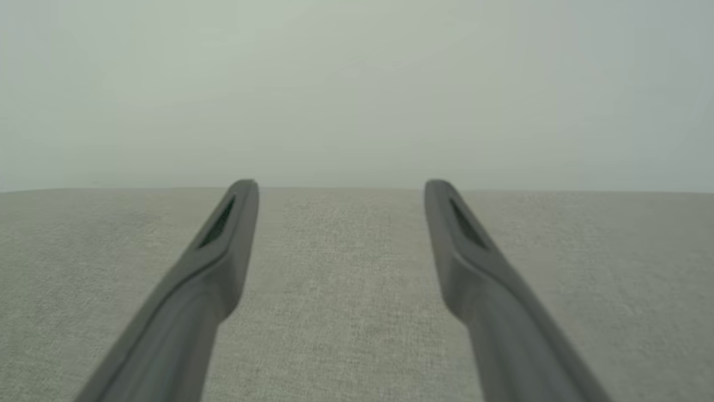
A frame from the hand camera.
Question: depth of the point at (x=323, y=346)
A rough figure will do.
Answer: 28 cm

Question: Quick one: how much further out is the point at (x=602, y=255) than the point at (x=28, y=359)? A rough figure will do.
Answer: 6 cm

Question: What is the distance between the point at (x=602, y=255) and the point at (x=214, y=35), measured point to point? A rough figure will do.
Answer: 57 cm

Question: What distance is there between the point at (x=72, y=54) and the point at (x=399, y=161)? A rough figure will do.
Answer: 58 cm

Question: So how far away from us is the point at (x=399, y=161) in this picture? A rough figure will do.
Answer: 65 cm

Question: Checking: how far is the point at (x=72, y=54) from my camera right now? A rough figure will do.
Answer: 66 cm

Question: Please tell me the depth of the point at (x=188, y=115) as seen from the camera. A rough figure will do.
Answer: 68 cm

